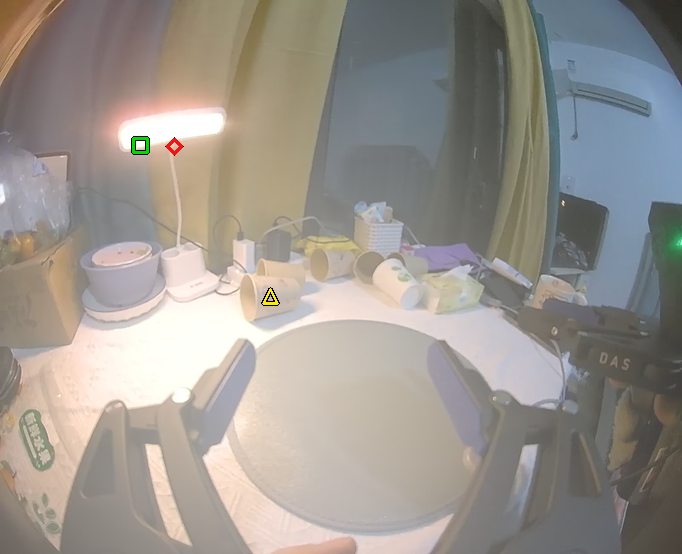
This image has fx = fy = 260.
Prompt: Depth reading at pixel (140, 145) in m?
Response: 0.236 metres

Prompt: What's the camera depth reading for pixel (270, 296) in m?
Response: 0.376 metres

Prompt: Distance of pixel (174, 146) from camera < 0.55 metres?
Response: Yes

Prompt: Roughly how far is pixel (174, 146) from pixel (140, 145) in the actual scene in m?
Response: 0.124 metres

